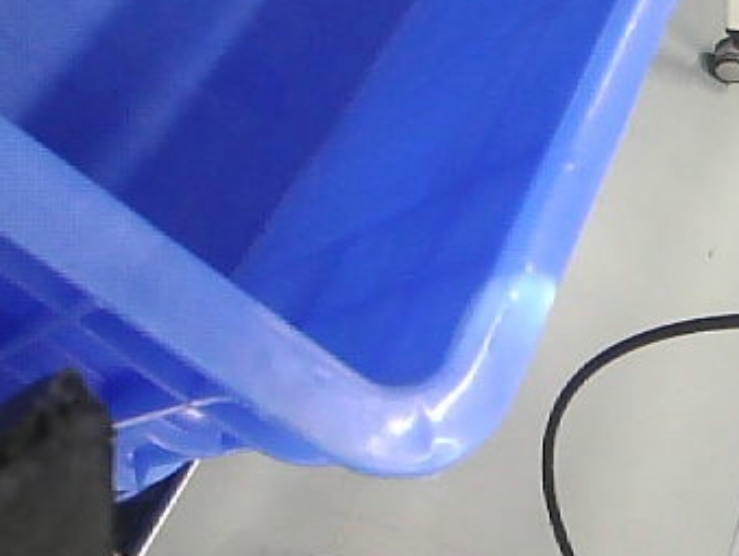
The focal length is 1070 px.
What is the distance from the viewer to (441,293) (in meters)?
0.216

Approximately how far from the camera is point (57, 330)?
7.97 inches

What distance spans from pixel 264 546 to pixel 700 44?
3.358 feet

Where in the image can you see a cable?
(552, 441)

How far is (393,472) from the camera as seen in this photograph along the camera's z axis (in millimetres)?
182

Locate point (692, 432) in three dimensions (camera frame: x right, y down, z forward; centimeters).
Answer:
(42.6, 20.4, 140.4)

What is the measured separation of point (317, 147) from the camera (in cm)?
38.4

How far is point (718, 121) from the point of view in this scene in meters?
1.606

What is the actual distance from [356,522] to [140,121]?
0.896m

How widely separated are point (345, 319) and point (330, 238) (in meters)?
0.059

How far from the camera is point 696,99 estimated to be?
5.236 ft

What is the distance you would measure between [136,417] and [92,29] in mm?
175

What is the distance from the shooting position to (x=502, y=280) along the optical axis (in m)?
0.204

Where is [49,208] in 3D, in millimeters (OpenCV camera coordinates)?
(-47, -10, 161)

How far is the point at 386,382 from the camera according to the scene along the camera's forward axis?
0.206m

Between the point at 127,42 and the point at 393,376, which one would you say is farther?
the point at 127,42

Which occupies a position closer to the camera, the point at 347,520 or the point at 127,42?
the point at 127,42

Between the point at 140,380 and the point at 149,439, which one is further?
the point at 149,439
